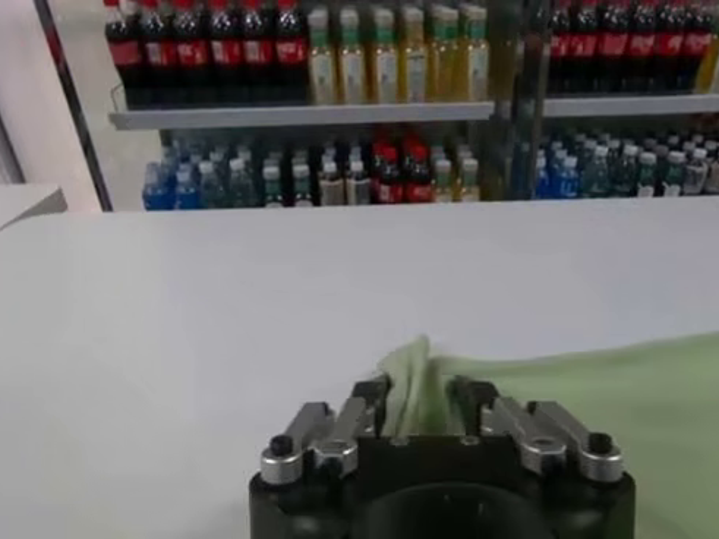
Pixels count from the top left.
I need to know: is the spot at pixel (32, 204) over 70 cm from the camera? no
